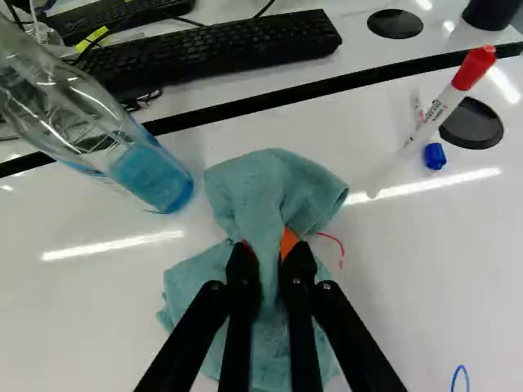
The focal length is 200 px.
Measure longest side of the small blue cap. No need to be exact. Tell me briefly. About 31mm, I think.
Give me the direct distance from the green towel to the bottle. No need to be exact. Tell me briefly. Roughly 118mm.
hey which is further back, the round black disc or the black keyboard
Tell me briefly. The black keyboard.
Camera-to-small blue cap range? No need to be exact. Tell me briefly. Somewhere near 212mm.
